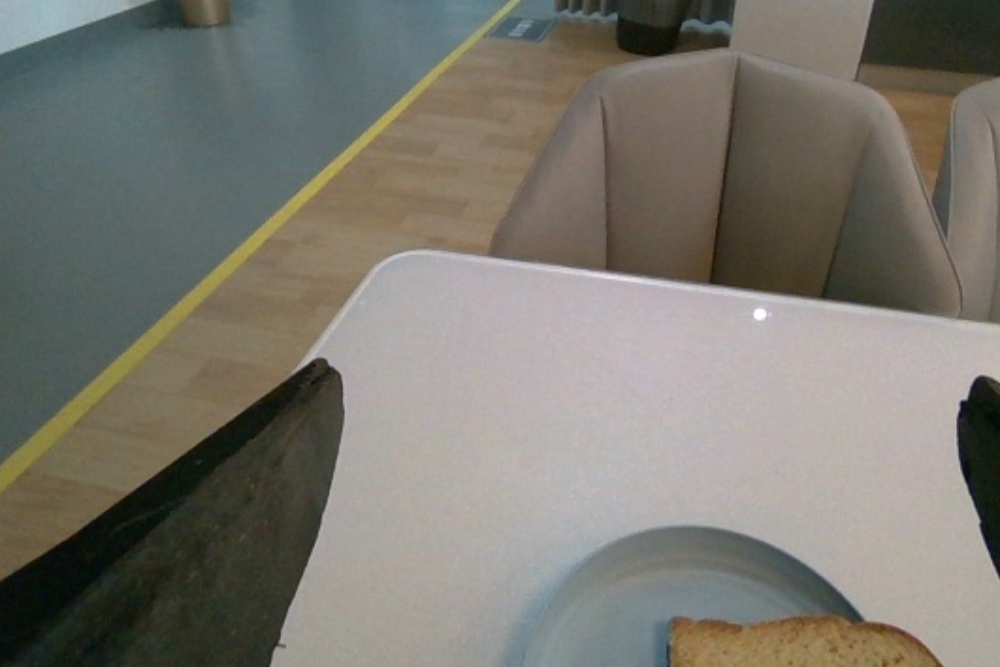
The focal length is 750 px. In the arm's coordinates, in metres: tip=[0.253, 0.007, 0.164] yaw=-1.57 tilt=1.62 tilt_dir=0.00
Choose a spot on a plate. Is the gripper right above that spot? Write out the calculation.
Plate: at (603, 624)
Spot straight below the gripper: below the image
Gap right in the image ≈ 0.017 m
Gap up in the image ≈ 0.198 m
Image right, in the arm's axes = (cos(yaw), sin(yaw)) = (cos(-1.57), sin(-1.57)) = (0.001, -1.000)
Image up, in the arm's axes = (-sin(yaw), cos(yaw)) = (1.000, 0.001)
Move = gap right × image right + gap up × image up = 0.017 × (0.001, -1.000) + 0.198 × (1.000, 0.001) = (0.198, -0.017) m
New position = tip + move = (0.253, 0.007) + (0.198, -0.017) = (0.451, -0.010) m
Distance to move = √(0.198² + (-0.017)²) = 0.199 m
Lined up (within 0.02 m)? 0.199 ≥ 0.02, so no
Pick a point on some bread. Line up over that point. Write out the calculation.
Bread: at (816, 647)
Spot straight below the gripper: below the image
Gap right in the image ≈ 0.129 m
Gap up in the image ≈ 0.173 m
Image right, in the arm's axes = (cos(yaw), sin(yaw)) = (cos(-1.57), sin(-1.57)) = (0.001, -1.000)
Image up, in the arm's axes = (-sin(yaw), cos(yaw)) = (1.000, 0.001)
Move = gap right × image right + gap up × image up = 0.129 × (0.001, -1.000) + 0.173 × (1.000, 0.001) = (0.173, -0.129) m
New position = tip + move = (0.253, 0.007) + (0.173, -0.129) = (0.426, -0.122) m
Distance to move = √(0.173² + (-0.129)²) = 0.216 m
Lined up before moving (within 0.02 m)? 0.216 ≥ 0.02, so no
